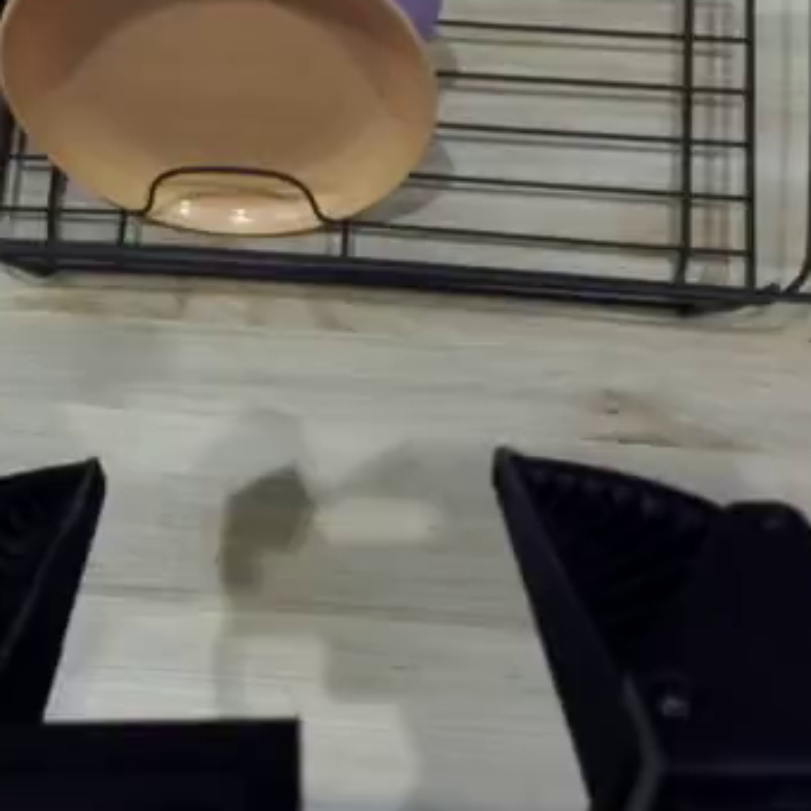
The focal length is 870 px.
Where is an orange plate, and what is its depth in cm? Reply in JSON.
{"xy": [167, 74], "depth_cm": 36.0}
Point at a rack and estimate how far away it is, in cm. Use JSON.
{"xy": [643, 231], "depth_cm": 42.0}
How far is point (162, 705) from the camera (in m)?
0.403
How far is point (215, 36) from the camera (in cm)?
34.0
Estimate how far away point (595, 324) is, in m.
0.417
